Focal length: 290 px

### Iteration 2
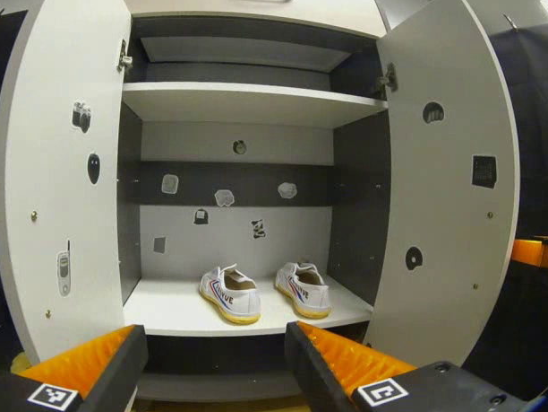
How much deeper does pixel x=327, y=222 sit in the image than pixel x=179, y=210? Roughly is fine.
around 0.12 metres

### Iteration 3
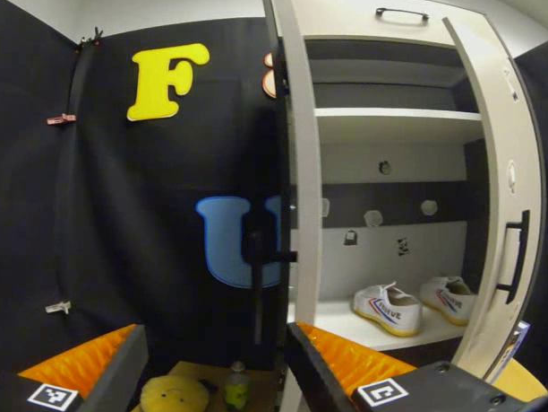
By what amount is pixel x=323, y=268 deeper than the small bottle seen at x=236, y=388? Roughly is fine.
around 0.16 metres
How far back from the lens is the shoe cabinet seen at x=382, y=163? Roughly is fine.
around 0.70 metres
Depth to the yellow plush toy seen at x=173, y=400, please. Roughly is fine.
around 0.50 metres

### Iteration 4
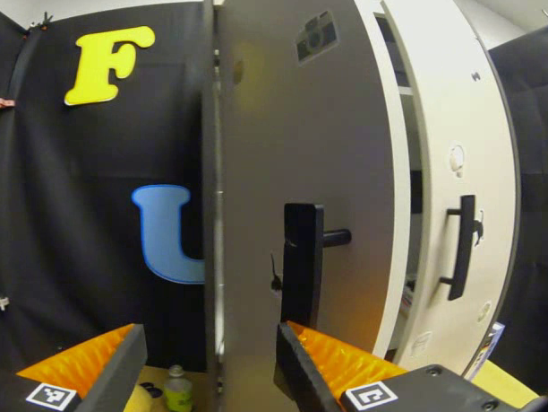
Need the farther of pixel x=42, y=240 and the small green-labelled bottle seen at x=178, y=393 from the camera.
pixel x=42, y=240
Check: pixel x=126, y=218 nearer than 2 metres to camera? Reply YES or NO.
YES
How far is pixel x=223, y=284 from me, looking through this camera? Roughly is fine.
around 0.39 metres

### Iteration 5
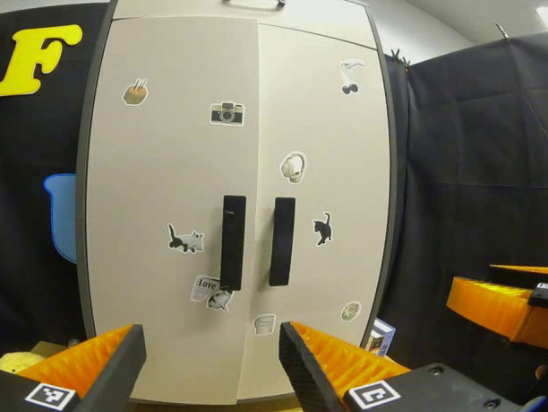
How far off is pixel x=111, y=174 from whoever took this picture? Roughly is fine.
around 0.33 metres
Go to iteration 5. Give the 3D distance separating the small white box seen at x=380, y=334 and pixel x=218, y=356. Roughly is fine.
around 0.39 metres
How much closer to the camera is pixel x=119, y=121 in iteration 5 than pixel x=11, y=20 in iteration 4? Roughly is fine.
0.17 metres
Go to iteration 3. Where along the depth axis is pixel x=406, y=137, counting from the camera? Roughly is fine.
around 0.63 metres
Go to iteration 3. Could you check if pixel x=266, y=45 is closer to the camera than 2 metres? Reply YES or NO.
YES
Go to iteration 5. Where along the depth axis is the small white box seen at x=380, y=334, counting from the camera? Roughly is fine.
around 0.57 metres
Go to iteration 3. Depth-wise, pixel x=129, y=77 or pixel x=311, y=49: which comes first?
pixel x=311, y=49
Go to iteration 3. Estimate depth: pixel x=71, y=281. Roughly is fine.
around 0.73 metres
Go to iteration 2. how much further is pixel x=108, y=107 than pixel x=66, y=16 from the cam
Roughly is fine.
around 0.16 metres
